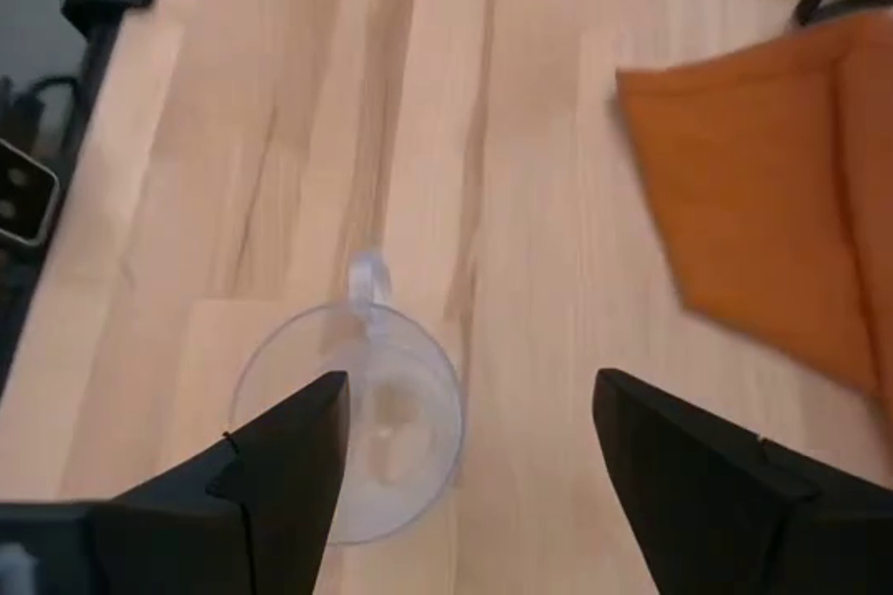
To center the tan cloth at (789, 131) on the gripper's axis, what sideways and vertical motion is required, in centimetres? right: 16.6 cm and up: 4.2 cm
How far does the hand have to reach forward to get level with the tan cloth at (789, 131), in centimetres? 17.0 cm
